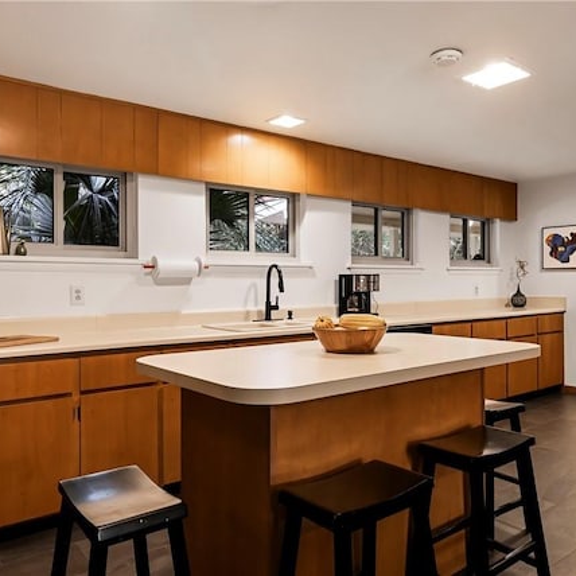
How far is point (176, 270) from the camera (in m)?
3.533
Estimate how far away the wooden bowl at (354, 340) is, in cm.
204.3
